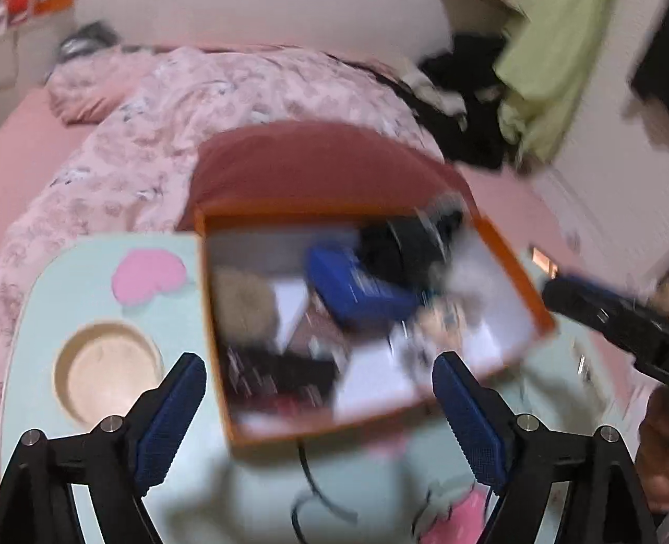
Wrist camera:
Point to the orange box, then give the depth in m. (513, 274), 0.24 m
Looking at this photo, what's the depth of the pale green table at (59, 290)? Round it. about 0.18 m
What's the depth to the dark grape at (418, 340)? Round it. dark grape not found
